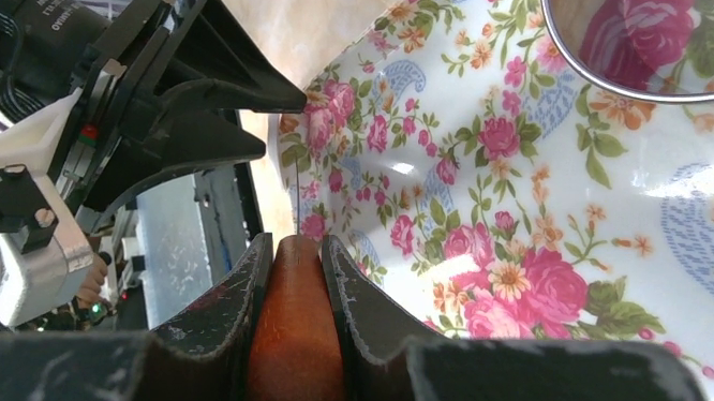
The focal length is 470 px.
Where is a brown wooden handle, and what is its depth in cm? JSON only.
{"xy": [295, 372], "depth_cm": 7.1}
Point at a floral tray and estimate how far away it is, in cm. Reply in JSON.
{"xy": [545, 206], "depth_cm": 16.4}
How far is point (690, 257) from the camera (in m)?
0.127
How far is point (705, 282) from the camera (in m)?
0.125
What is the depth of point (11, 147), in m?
0.155
